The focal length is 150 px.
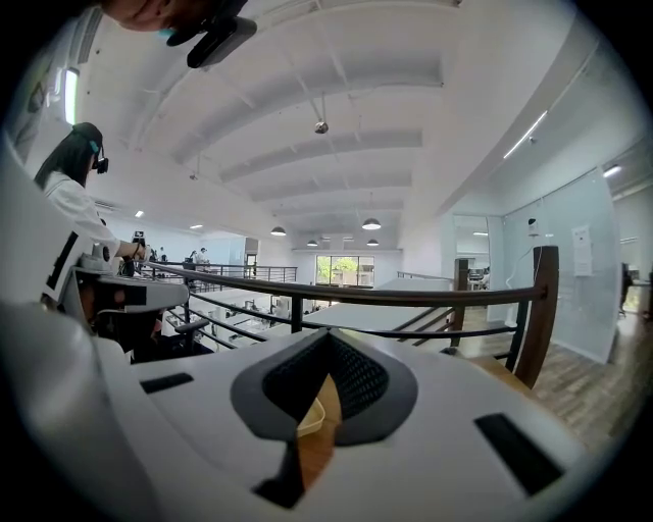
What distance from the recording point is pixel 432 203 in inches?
103.63

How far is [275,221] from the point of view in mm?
6150

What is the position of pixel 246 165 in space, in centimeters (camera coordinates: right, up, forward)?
(-240.5, 263.9, 379.9)

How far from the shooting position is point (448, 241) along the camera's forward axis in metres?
2.85

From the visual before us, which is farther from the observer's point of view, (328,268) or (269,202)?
(328,268)

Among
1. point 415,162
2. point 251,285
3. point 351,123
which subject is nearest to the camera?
point 251,285

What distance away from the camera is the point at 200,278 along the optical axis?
1179 mm

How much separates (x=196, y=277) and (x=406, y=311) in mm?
2680

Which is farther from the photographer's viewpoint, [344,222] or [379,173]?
[344,222]

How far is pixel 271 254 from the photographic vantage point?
607.2 cm

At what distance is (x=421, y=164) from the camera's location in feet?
9.57

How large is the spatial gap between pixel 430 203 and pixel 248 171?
187.96 inches

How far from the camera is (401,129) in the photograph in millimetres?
2469

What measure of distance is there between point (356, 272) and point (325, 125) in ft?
17.37

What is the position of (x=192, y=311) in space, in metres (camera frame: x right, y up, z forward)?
(-1.465, -0.592, 1.282)

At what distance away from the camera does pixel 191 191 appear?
3.80 m

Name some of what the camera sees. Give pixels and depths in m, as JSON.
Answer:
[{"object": "dark railing", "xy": [408, 299], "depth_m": 0.720}]

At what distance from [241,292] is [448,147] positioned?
276.78 inches
